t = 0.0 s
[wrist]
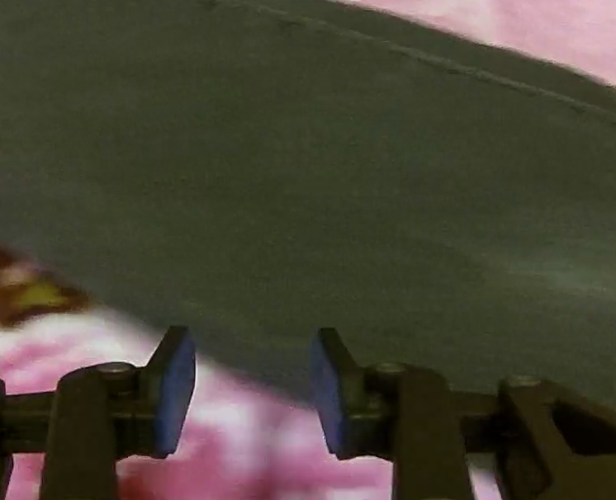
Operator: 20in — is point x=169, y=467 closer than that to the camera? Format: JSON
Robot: {"answer": true}
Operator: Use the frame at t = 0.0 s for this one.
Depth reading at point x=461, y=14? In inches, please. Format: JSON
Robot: {"answer_in": 11.2}
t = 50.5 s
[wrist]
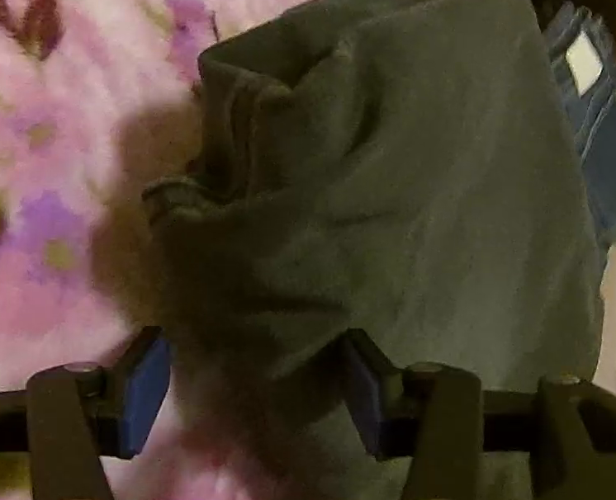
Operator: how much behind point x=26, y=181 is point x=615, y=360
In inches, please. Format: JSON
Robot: {"answer_in": 26.2}
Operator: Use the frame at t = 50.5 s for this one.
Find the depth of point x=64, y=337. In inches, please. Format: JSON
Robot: {"answer_in": 5.8}
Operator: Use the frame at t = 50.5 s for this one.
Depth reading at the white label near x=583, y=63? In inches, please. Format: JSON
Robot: {"answer_in": 24.9}
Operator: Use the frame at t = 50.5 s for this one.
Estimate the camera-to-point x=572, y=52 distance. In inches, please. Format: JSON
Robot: {"answer_in": 24.4}
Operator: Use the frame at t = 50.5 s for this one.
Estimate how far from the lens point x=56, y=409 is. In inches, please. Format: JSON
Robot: {"answer_in": 3.3}
